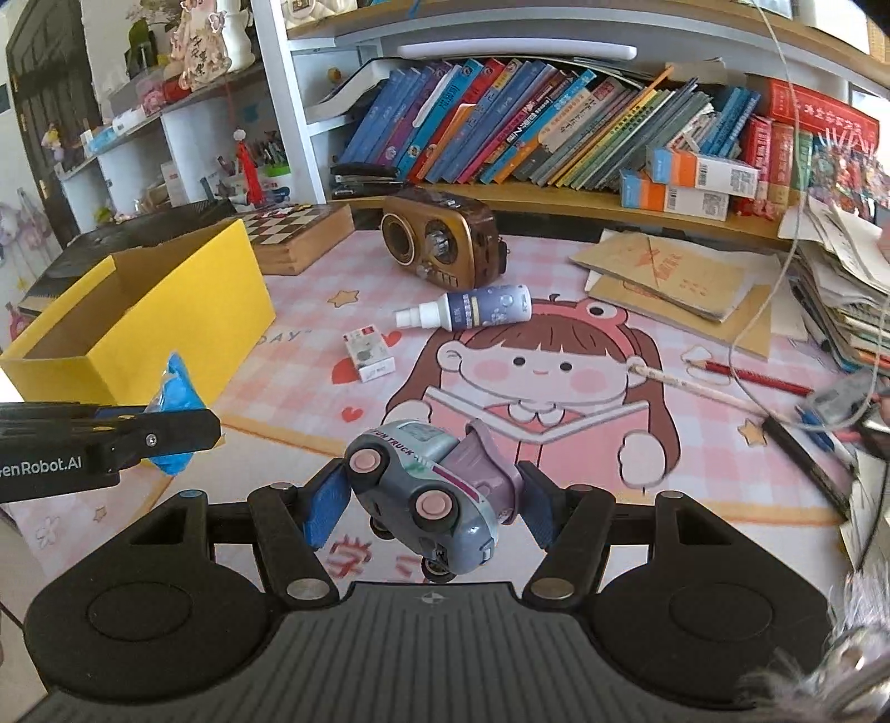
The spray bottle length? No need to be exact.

Around 12 centimeters

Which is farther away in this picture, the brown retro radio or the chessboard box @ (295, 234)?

The chessboard box

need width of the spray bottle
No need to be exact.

Around 3 centimeters

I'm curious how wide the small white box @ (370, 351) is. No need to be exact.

Around 3 centimeters

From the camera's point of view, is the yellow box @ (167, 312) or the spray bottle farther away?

The spray bottle

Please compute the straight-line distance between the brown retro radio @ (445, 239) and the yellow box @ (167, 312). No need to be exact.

Around 25 centimeters

